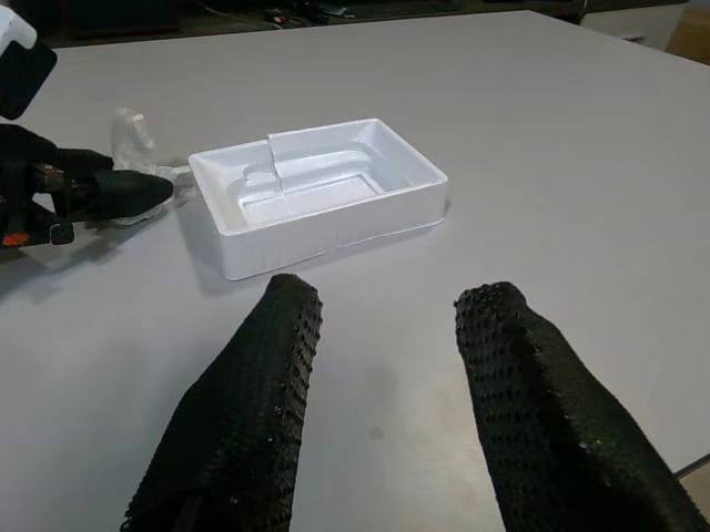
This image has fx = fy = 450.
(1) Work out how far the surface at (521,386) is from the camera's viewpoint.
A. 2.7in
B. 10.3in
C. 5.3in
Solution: A
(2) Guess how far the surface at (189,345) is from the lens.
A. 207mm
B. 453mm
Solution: A
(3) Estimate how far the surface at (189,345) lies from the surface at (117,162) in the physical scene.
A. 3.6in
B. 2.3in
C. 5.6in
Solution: C
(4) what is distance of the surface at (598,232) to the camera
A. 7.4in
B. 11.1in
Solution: B
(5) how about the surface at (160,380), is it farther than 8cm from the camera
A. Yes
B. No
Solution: A
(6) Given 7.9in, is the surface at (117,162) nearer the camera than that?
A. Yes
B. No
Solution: B
